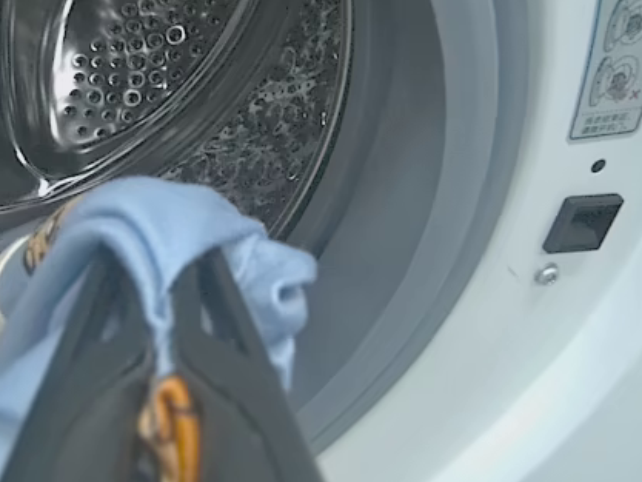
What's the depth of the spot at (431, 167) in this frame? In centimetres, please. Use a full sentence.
The spot at (431, 167) has a depth from the camera of 22.6 centimetres.
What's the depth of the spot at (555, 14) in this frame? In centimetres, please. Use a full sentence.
The spot at (555, 14) has a depth from the camera of 19.4 centimetres.
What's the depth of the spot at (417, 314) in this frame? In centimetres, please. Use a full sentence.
The spot at (417, 314) has a depth from the camera of 25.0 centimetres.
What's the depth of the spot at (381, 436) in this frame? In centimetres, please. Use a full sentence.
The spot at (381, 436) has a depth from the camera of 30.1 centimetres.
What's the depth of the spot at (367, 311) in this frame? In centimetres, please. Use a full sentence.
The spot at (367, 311) has a depth from the camera of 26.6 centimetres.
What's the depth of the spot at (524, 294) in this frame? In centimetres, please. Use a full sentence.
The spot at (524, 294) has a depth from the camera of 26.9 centimetres.
